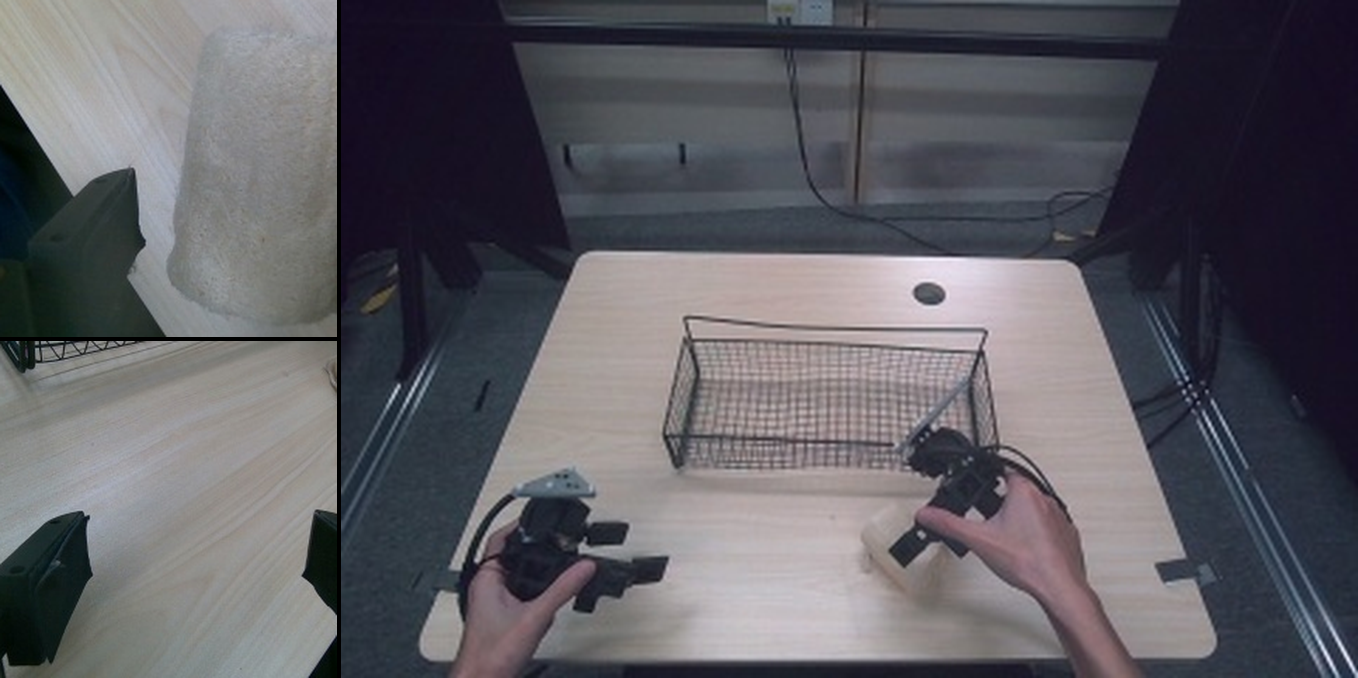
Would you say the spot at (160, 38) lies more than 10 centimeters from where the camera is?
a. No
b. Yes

b

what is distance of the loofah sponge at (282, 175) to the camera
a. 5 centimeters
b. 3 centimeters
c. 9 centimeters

c

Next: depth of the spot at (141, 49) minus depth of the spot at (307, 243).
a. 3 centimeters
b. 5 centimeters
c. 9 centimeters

c

